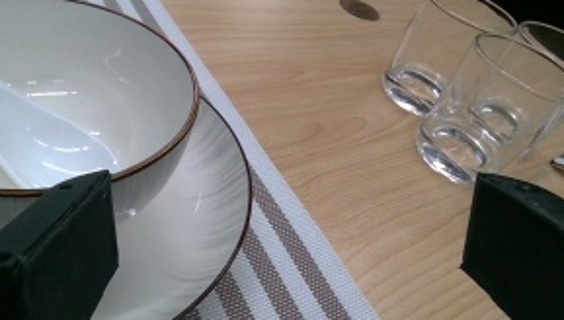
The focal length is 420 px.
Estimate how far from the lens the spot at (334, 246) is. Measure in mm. 234 mm
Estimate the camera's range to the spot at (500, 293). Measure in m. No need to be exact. 0.09 m
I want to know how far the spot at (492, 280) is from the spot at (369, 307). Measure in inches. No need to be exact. 5 in
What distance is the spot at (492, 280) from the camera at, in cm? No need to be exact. 9 cm
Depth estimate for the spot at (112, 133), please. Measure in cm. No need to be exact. 20 cm
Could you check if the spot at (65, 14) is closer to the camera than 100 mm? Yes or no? no
